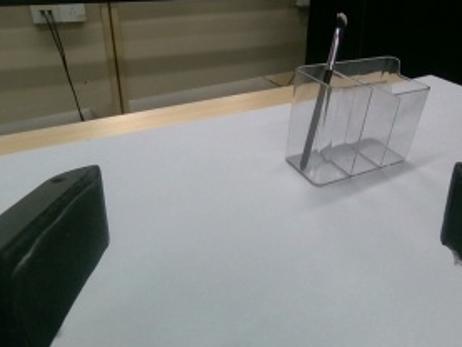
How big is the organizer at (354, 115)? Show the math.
Real span ~ 13.3 cm
Opposite edges: (290, 127), (421, 113)
Span in the image = sqrt((421 - 290)**2 + (127 - 113)**2) = 132 px
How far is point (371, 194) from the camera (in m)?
0.343
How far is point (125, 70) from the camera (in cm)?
149.7
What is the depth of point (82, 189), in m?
0.081
